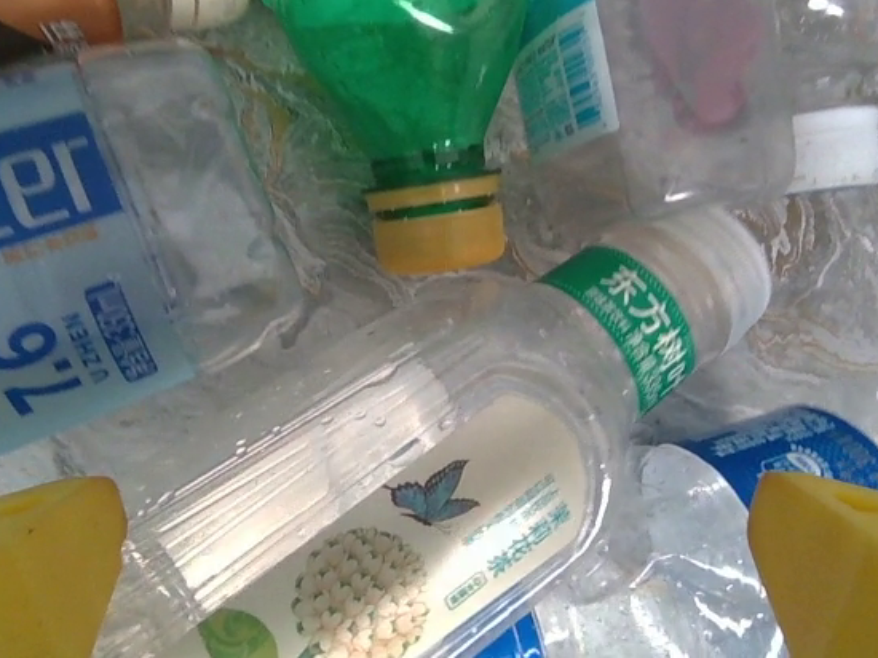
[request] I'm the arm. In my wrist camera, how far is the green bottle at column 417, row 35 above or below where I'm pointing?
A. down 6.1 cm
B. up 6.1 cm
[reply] B. up 6.1 cm
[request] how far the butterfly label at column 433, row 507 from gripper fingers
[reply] 0.7 cm
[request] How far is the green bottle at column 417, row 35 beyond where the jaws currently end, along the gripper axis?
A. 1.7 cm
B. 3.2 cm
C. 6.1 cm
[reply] C. 6.1 cm
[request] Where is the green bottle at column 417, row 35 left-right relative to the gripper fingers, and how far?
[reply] Left 0.3 cm
